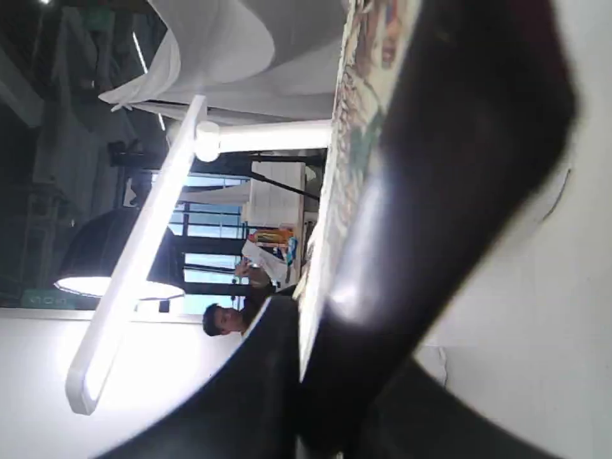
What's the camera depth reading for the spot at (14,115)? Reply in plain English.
The depth is 3.71 meters.
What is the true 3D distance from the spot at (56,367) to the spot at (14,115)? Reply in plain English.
Close to 1.63 meters.
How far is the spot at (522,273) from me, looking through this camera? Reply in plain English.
0.55 meters.
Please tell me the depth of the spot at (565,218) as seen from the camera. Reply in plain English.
0.48 meters, roughly.
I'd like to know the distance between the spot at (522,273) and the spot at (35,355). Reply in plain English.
I'd say 3.15 meters.
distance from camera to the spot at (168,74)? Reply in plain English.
I'd say 2.03 meters.
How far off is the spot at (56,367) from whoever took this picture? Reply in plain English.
3.17 meters or so.
